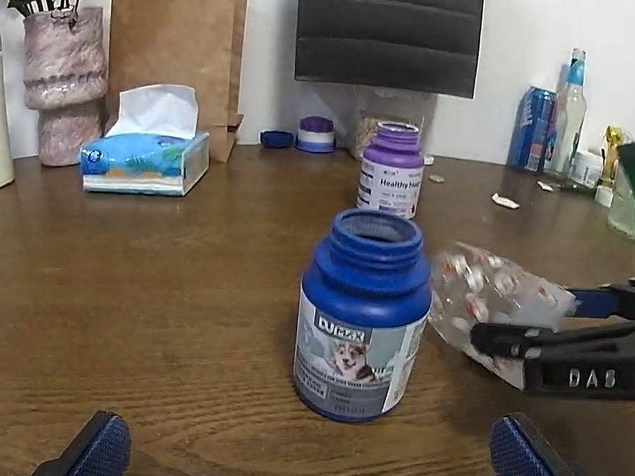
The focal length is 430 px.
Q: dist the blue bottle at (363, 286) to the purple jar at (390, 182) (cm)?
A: approx 25.1 centimetres
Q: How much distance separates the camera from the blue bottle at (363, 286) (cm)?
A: The camera is 17.9 centimetres from the blue bottle at (363, 286).
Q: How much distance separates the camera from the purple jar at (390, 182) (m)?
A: 0.401 metres or so.
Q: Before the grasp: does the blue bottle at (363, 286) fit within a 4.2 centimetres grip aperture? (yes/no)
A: no
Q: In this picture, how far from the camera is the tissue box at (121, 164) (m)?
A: Looks like 0.430 metres.
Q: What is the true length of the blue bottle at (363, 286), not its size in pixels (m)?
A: Looks like 0.106 metres.
